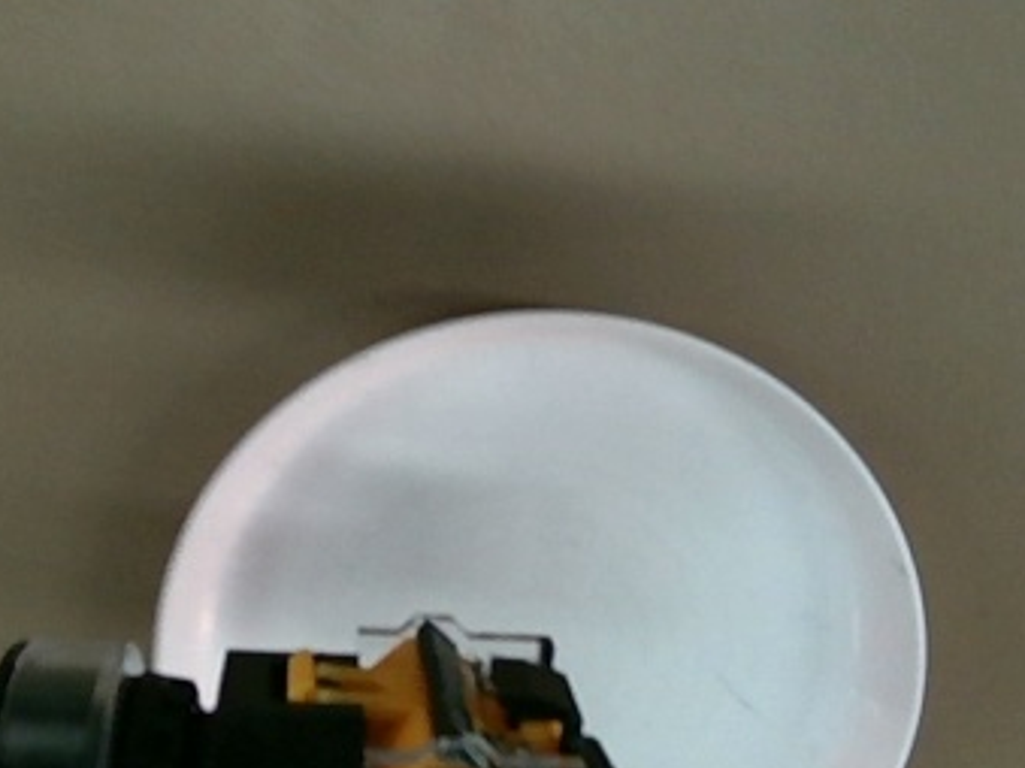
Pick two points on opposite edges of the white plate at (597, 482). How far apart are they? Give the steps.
Real span ~ 17.1 cm
Edges: (239, 446), (922, 681)
Apparent span = sqrt((922 - 239)**2 + (681 - 446)**2) = 722 px
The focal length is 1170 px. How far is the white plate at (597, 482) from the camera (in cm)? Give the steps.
Distance = focal length * real span / apparent span = 1170 * 17.1 / 722 = 27.7 cm
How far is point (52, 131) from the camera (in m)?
0.273
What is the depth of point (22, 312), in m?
0.284
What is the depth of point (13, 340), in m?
0.285
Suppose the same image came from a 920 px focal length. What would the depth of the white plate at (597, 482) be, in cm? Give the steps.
Distance = focal length * real span / apparent span = 920 * 17.1 / 722 = 21.8 cm
